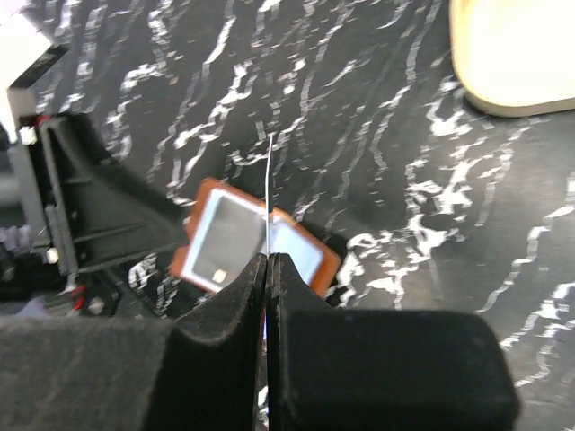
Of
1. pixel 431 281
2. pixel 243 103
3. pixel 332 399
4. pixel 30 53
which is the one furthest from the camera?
pixel 243 103

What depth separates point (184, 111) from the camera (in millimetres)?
369

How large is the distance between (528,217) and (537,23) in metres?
0.126

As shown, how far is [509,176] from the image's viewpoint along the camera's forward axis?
24.1 centimetres

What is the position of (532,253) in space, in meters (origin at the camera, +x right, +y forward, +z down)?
(0.166, 0.238, 0.024)

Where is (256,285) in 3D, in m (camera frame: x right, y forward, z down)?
(-0.010, 0.107, 0.020)

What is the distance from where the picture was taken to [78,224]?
23.5 centimetres

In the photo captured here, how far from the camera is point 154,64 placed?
0.385 meters

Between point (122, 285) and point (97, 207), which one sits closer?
point (97, 207)

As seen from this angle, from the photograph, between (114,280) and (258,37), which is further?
(114,280)

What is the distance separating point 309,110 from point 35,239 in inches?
8.94

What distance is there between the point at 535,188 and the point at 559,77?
0.232 feet

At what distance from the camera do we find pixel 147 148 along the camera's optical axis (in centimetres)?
39.7

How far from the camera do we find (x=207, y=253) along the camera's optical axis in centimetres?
33.8

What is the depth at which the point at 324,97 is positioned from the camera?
298 millimetres

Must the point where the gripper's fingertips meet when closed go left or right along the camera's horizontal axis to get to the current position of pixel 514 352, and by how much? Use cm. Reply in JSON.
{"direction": "right", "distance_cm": 2.9}

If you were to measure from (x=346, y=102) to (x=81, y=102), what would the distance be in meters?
0.352

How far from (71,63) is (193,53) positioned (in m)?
0.207

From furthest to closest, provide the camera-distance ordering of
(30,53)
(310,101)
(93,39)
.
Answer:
(93,39), (310,101), (30,53)

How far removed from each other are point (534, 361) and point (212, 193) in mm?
276

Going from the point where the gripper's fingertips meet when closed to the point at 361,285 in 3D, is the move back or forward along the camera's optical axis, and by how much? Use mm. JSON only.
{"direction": "forward", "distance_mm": 144}

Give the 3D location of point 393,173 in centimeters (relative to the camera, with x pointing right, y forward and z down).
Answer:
(8.2, 27.7, -3.5)

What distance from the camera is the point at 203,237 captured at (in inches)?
13.18

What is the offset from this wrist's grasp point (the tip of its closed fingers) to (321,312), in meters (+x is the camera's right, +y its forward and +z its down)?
(0.011, -0.114, -0.007)

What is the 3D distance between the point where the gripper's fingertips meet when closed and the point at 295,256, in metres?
0.150

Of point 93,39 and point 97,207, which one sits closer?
point 97,207

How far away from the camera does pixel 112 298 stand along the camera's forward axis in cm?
43.4
